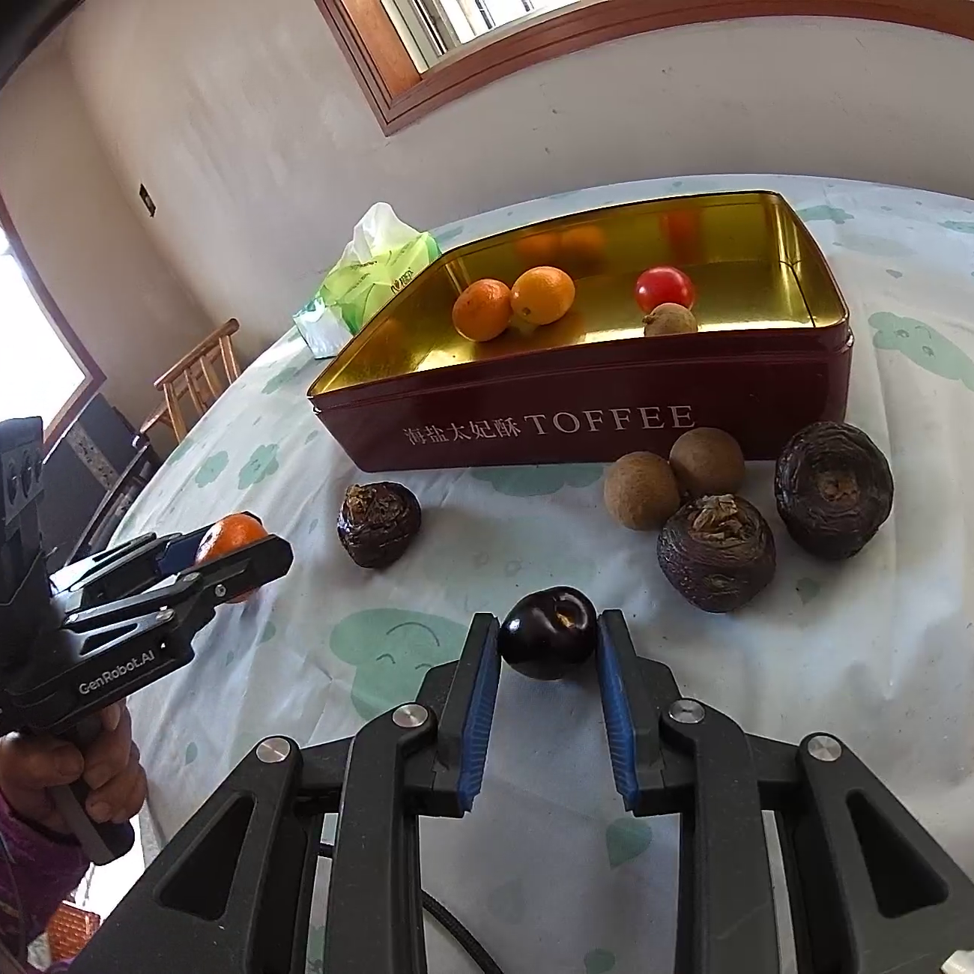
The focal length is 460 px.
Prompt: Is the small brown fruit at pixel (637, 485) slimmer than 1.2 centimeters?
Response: no

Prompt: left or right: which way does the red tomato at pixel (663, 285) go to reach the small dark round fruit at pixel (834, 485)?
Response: right

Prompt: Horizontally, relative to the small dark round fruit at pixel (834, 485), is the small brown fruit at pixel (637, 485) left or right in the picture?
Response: left

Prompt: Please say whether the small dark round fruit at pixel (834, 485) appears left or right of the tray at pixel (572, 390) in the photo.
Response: right

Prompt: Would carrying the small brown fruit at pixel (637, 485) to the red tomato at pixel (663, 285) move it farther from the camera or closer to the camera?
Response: farther

